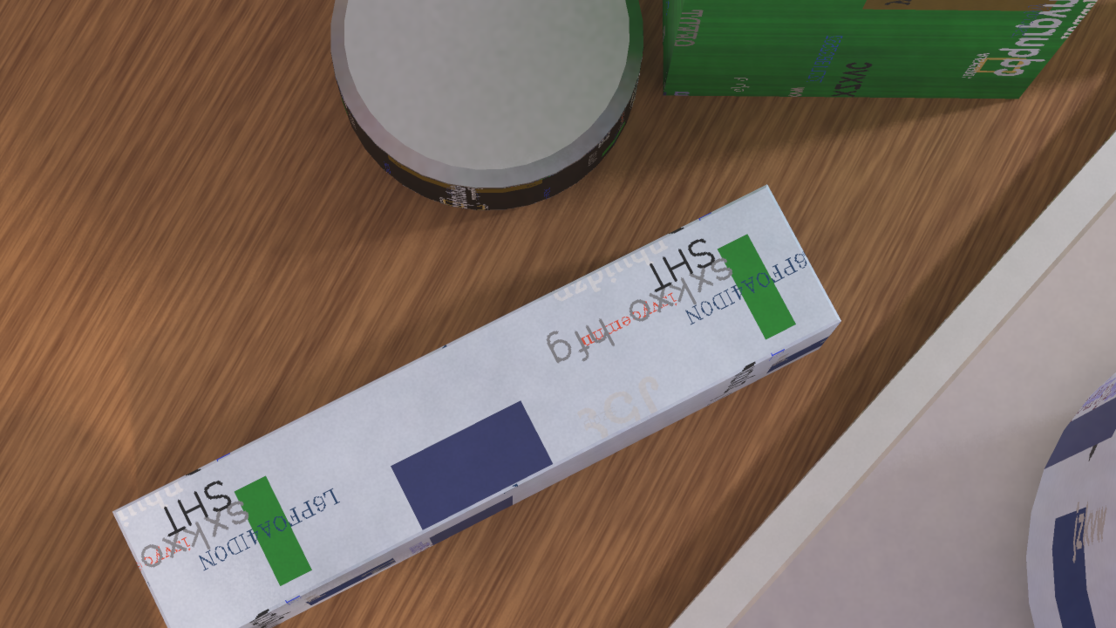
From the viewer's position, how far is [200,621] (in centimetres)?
55.6

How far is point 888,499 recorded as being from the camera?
302 mm

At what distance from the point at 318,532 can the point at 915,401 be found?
165 millimetres

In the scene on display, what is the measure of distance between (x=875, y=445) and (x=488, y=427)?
0.353 ft

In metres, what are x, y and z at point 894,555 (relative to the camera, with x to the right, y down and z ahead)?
(0.046, 0.033, 0.301)

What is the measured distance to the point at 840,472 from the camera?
594 millimetres

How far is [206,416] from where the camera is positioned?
0.61 meters

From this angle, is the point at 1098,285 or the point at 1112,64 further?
the point at 1112,64

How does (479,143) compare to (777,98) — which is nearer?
(479,143)

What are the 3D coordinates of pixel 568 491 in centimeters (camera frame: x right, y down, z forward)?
(0.3, 4.9, 60.8)

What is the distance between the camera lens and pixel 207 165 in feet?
2.04

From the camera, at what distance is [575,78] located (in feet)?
1.95

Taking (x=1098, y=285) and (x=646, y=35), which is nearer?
(x=1098, y=285)

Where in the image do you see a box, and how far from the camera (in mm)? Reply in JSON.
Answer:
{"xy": [481, 422], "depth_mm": 566}

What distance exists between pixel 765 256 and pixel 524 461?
3.25 inches

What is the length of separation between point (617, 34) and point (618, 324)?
3.23 inches

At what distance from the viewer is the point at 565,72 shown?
593 mm

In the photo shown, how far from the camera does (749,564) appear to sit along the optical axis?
58.9 centimetres
